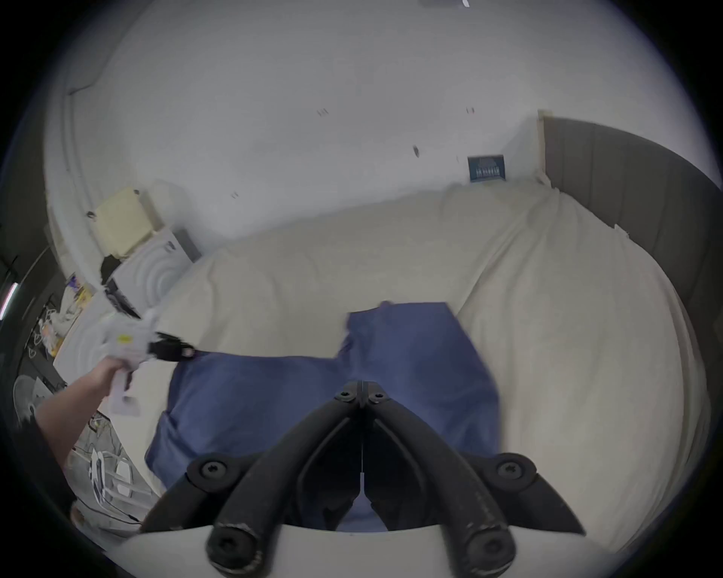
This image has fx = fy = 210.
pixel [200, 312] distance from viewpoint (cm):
59.7
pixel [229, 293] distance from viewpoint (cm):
62.8
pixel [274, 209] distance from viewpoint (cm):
103.1
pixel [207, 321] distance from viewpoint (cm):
53.8
